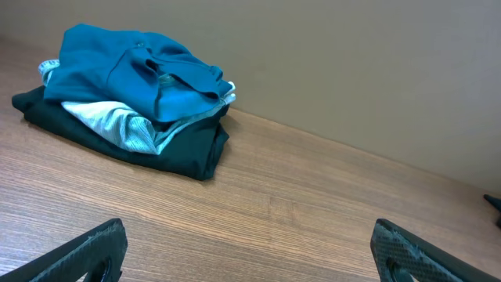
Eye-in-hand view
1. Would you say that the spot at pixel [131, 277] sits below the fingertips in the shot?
yes
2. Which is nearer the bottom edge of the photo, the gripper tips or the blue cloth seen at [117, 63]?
the gripper tips
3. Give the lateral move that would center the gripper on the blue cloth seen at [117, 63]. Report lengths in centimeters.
left: 19.9 centimeters
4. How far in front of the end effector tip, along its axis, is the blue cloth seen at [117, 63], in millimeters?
roughly 318 millimeters
